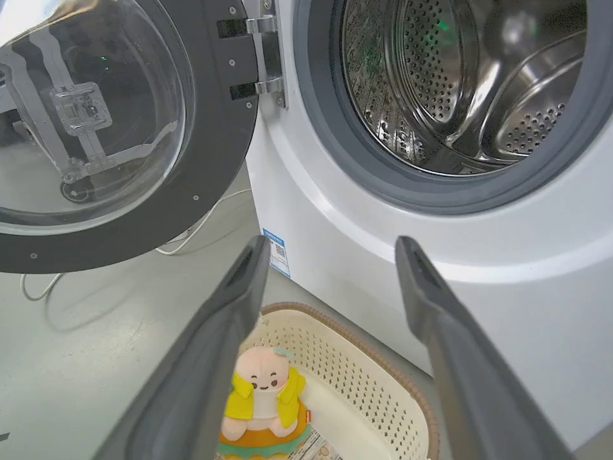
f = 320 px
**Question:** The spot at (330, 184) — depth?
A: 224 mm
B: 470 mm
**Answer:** B

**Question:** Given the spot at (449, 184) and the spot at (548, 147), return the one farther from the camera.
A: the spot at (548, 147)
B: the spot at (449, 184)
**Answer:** B

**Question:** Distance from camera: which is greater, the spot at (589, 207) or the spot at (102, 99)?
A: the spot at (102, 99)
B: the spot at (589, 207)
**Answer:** A

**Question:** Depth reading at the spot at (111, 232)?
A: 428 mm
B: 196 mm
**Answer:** A

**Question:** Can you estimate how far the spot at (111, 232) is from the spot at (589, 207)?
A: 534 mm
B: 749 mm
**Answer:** A

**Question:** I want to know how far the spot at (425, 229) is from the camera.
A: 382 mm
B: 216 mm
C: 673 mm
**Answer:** A

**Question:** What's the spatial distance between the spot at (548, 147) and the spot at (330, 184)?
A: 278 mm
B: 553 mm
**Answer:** A

